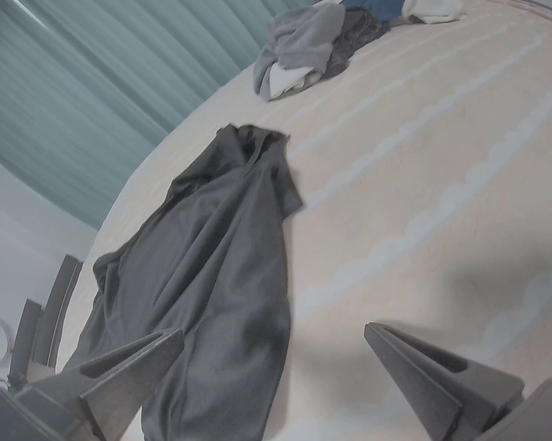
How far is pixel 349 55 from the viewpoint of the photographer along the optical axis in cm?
30.3

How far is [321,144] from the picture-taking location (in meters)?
0.203

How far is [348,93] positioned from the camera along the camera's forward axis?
23.4 cm

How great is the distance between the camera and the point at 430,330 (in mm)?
77

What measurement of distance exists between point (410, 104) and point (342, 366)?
0.233 meters

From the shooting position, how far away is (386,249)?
0.114 metres

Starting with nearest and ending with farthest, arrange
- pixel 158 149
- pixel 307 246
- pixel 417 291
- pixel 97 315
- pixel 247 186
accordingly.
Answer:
pixel 417 291, pixel 307 246, pixel 247 186, pixel 97 315, pixel 158 149

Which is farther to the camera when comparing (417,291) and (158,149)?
(158,149)

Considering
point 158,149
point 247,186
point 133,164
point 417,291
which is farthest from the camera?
point 133,164

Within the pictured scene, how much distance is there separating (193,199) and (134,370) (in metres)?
0.262

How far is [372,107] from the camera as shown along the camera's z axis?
0.193m

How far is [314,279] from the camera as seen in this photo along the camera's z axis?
5.11 inches

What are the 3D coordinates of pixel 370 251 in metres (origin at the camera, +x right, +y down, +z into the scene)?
(0.060, 0.019, 0.119)

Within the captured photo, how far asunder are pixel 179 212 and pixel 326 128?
0.794 ft

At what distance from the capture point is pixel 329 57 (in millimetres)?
272

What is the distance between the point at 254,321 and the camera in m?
0.120

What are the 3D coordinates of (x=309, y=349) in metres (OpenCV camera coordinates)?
(0.021, 0.077, 0.105)

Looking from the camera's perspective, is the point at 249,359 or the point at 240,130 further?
the point at 240,130

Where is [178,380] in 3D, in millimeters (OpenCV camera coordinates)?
(-81, 134, 126)

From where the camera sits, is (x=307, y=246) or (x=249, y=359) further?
(x=307, y=246)

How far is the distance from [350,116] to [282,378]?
9.89 inches

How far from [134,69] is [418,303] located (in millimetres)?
1838

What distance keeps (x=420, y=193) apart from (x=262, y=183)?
0.421 ft
